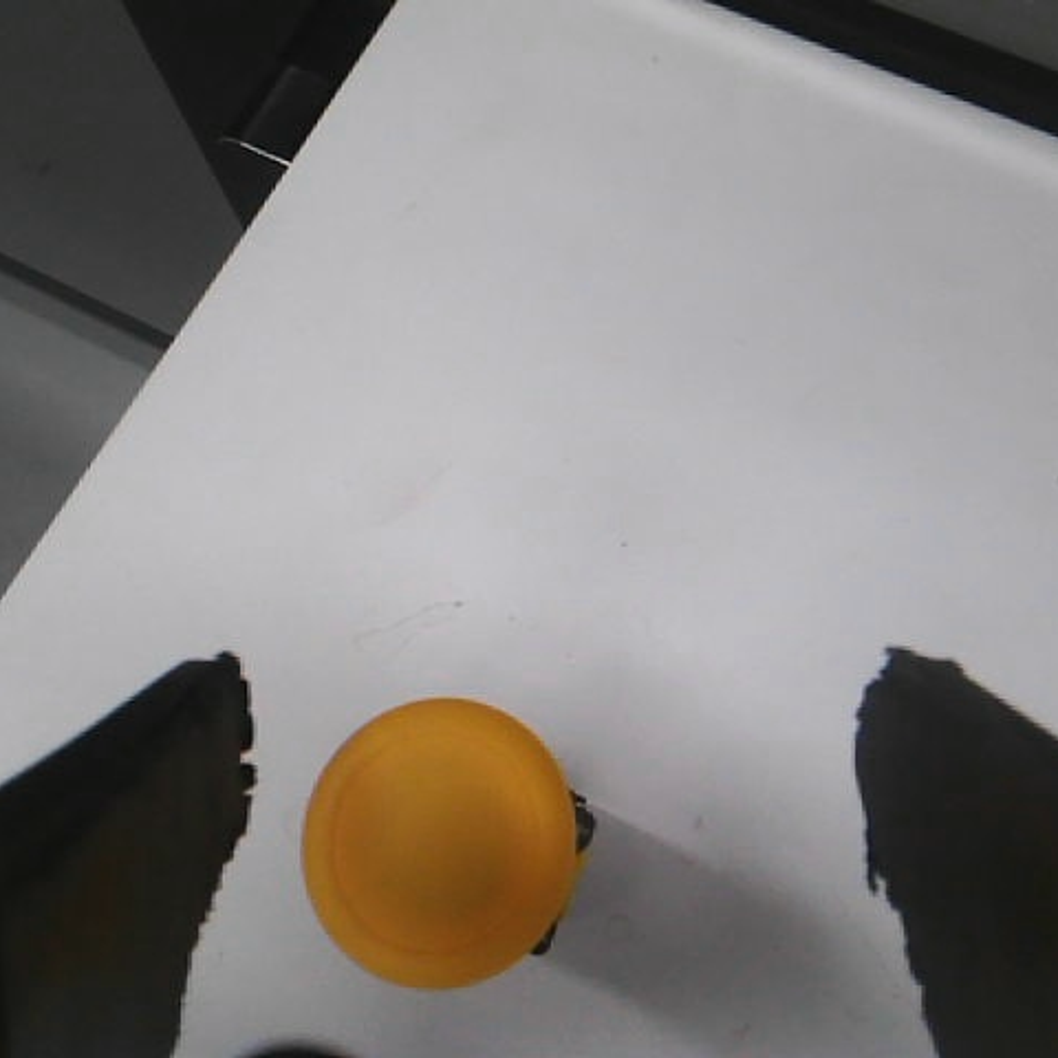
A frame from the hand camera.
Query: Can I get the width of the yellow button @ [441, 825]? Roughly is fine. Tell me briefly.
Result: Probably around 4 centimeters.
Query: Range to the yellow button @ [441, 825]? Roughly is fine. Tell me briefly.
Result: That's 15 centimeters.
